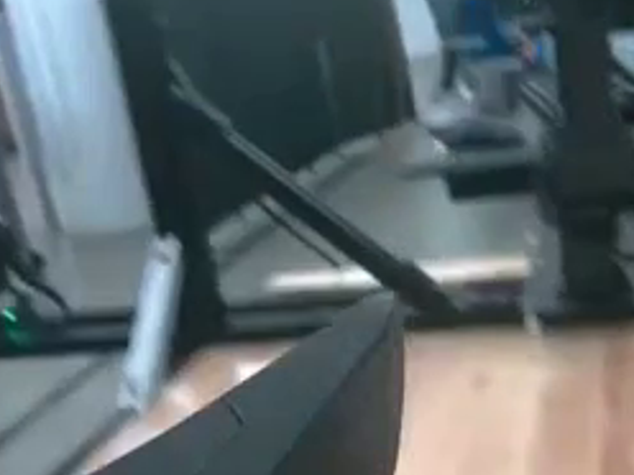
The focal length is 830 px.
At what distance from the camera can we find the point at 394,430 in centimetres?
10.1

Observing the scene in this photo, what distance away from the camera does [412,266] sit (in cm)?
73.3

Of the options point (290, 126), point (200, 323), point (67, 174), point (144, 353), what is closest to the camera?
point (144, 353)

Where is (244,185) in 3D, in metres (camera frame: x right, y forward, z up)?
(-0.060, 0.762, 0.047)

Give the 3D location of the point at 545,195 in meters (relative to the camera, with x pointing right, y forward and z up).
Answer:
(0.190, 0.673, 0.034)

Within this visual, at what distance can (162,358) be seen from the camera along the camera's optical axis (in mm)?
756

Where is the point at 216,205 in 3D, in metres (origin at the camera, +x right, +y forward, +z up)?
(-0.085, 0.775, 0.030)

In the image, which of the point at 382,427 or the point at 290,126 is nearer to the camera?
the point at 382,427

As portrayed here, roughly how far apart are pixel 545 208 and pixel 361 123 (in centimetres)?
474.8

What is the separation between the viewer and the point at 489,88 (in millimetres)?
1339

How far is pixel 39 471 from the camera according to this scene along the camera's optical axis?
654mm

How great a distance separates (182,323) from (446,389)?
272 mm

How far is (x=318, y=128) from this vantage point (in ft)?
16.872

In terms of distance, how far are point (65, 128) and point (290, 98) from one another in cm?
121.8

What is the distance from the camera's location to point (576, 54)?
0.595 metres

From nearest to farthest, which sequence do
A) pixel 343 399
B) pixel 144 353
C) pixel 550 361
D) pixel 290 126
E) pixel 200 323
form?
pixel 343 399 → pixel 550 361 → pixel 144 353 → pixel 200 323 → pixel 290 126

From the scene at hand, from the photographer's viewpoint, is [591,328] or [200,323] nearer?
[591,328]

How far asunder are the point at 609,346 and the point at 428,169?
490mm

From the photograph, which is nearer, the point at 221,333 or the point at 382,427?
the point at 382,427

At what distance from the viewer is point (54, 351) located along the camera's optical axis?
87.1cm

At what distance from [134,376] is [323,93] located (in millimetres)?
4550

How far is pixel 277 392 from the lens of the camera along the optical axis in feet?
0.260

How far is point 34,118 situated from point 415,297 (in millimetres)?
4101
